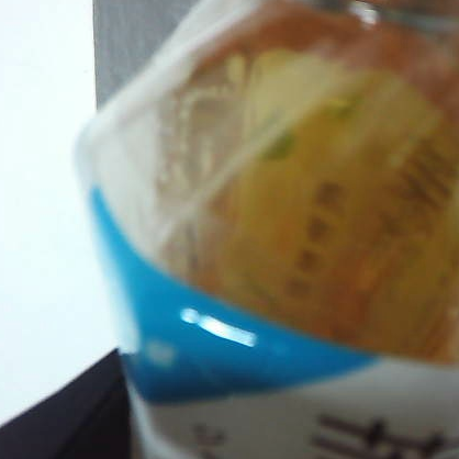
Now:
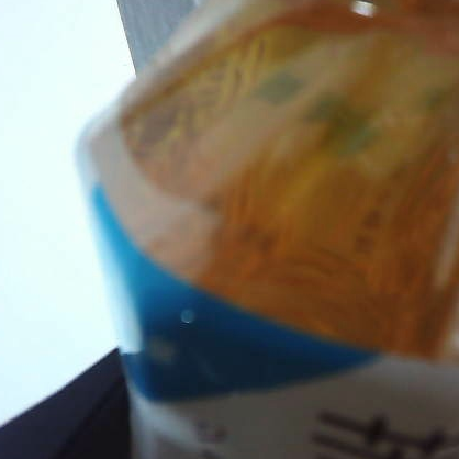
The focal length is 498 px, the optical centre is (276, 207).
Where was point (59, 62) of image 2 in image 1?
[21, 54]
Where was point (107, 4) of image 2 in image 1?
[83, 10]
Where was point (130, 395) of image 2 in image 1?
on the gripper
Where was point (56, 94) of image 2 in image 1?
[9, 86]
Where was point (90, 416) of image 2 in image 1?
on the gripper
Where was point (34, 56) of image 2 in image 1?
out of view
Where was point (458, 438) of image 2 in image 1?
on the gripper
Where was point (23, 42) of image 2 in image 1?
out of view
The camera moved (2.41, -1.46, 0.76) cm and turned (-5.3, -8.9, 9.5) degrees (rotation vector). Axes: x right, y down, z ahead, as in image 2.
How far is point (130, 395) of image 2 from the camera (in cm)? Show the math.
In image 1: it moves with the camera, so can't triangulate
Estimated depth ≈ 9.1 cm
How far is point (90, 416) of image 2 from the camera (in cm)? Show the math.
In image 1: it moves with the camera, so can't triangulate
Estimated depth ≈ 7.9 cm
